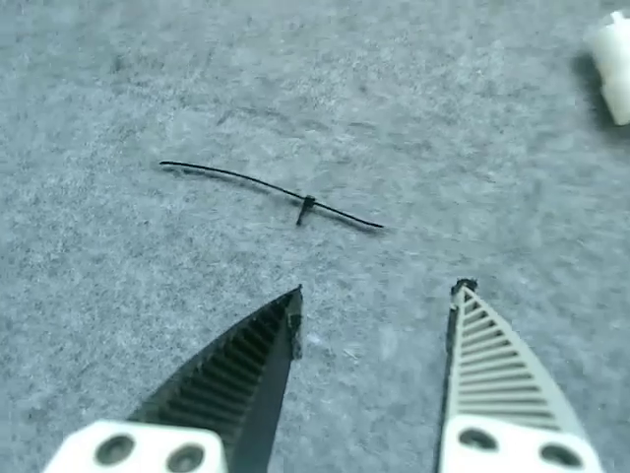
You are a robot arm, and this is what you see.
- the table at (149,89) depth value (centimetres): 22
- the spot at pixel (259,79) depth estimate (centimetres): 22
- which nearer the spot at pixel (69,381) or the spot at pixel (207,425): spot at pixel (207,425)
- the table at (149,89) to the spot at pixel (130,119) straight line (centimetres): 2
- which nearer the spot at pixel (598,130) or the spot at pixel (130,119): spot at pixel (598,130)
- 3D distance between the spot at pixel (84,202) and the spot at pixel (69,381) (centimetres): 8
